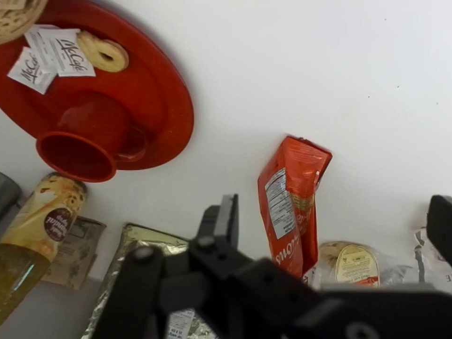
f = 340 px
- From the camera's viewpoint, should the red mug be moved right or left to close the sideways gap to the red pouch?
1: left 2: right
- 2: right
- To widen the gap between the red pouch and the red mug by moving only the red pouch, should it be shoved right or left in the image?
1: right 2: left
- 1: right
